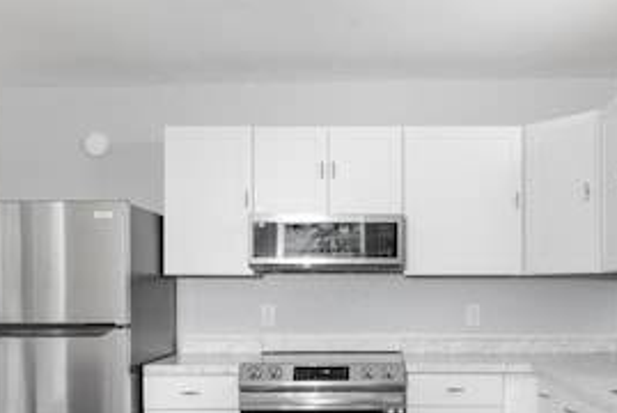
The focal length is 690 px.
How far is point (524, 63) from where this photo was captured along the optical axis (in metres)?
3.62

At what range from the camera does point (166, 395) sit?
3262 millimetres

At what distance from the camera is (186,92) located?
4096mm

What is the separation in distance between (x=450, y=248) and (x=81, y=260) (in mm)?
1752

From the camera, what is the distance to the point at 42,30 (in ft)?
11.1

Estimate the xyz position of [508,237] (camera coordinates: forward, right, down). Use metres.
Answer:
(3.43, 1.02, 0.16)

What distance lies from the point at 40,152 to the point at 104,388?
1.64 meters

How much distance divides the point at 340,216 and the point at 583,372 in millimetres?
1361

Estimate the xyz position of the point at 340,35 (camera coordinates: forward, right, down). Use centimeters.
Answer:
(330, 16, -78)

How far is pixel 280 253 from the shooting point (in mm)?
3451

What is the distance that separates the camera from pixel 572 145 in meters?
3.19

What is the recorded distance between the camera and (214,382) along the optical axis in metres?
3.26

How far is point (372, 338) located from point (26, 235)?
70.9 inches

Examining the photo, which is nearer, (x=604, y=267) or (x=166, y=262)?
(x=604, y=267)

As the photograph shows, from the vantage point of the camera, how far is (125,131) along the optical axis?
4.12m

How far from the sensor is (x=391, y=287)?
3795 millimetres

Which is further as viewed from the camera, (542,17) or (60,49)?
(60,49)

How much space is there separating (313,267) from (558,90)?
5.72 ft

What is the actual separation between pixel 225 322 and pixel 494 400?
5.08 ft

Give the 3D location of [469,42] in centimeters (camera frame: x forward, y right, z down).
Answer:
(333, 78, -77)
